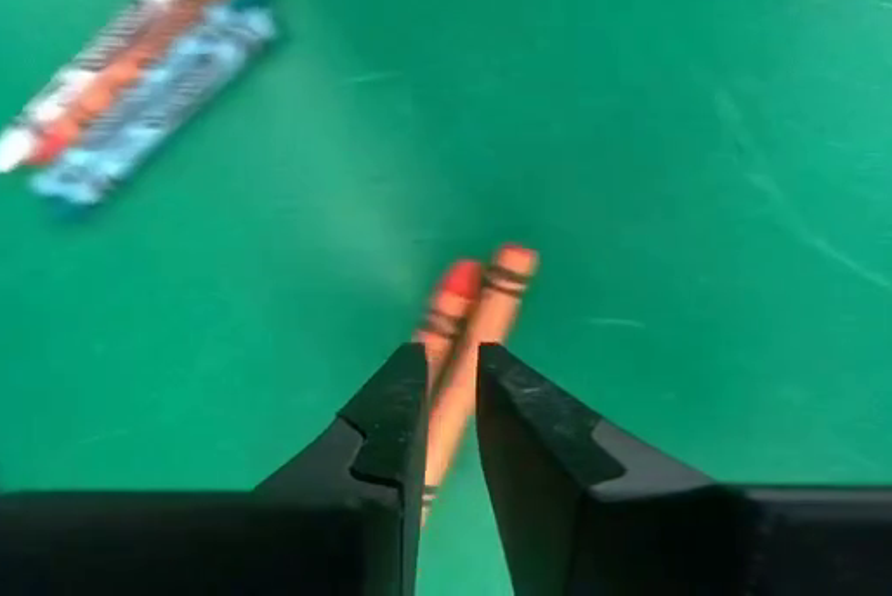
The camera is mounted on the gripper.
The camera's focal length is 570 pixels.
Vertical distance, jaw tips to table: 0.044m.
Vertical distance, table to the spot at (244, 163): 0.000m.
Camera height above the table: 0.153m.
